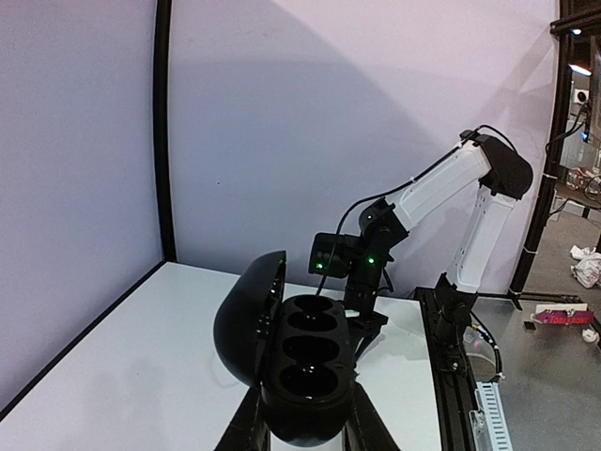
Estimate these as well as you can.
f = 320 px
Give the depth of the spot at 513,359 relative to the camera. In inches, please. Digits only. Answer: 21.2
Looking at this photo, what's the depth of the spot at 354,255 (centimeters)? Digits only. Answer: 52.5
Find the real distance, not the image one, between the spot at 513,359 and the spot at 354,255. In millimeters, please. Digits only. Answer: 440
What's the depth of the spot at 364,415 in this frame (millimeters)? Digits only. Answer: 66
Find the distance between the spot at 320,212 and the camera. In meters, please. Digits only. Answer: 0.803
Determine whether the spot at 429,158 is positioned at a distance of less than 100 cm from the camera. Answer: Yes.
